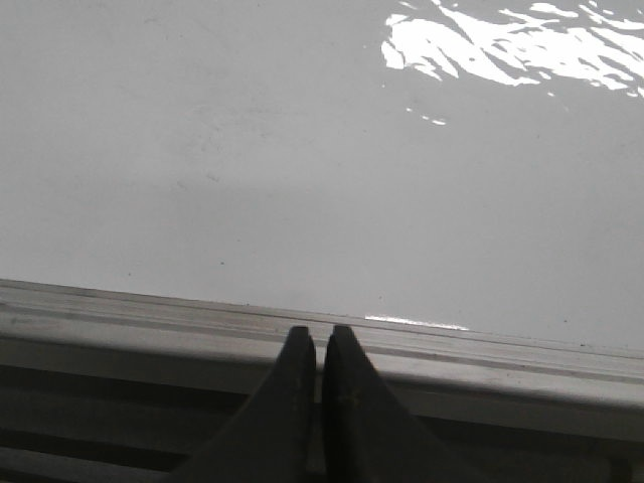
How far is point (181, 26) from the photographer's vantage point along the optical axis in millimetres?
189

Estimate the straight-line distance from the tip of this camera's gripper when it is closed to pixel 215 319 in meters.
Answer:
0.067

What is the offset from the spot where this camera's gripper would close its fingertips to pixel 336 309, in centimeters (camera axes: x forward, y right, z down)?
(5.7, 0.5, -0.2)

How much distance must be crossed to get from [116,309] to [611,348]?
0.168 metres

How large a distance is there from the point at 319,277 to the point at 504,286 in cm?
6.4

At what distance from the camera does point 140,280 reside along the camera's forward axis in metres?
0.177

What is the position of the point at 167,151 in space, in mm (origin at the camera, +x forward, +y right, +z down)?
(183, -57, -26)

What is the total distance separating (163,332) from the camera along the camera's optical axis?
0.166 m

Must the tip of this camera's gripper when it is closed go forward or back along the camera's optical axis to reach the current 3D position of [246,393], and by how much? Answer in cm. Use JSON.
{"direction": "forward", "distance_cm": 5.2}

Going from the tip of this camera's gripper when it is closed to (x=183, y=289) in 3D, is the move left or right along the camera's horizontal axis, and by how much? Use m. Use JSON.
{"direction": "left", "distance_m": 0.049}

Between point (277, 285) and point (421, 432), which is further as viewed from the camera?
point (277, 285)

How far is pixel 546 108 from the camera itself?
18.1cm

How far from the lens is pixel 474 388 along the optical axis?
16.1 cm

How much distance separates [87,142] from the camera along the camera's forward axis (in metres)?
0.184

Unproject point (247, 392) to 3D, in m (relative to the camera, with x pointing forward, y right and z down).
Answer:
(0.168, -0.025, 0.058)

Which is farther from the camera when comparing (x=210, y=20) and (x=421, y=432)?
(x=210, y=20)

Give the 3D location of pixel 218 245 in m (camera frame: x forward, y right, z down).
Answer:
(0.178, -0.037, 0.008)

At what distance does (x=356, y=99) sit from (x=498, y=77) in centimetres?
5.3

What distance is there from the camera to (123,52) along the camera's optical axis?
188 mm

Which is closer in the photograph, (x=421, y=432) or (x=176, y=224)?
(x=421, y=432)

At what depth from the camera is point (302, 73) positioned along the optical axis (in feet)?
0.606

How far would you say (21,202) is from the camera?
0.595 ft

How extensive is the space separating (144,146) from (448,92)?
0.372 ft

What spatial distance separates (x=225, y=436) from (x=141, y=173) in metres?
0.132

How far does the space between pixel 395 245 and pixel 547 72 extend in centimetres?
8.5
